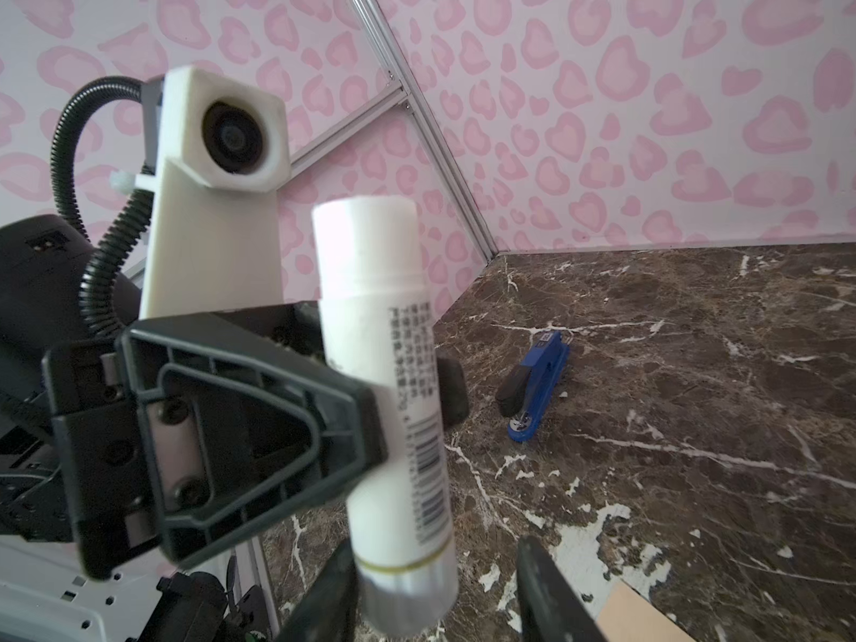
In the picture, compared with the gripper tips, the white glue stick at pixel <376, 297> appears higher.
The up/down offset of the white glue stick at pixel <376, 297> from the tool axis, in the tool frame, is 59 millimeters up.
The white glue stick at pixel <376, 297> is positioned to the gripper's left.
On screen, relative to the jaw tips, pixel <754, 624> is lower.
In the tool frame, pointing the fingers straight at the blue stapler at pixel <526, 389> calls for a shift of 114 millimeters right and 177 millimeters down.
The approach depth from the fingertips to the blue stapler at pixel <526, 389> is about 294 millimeters.
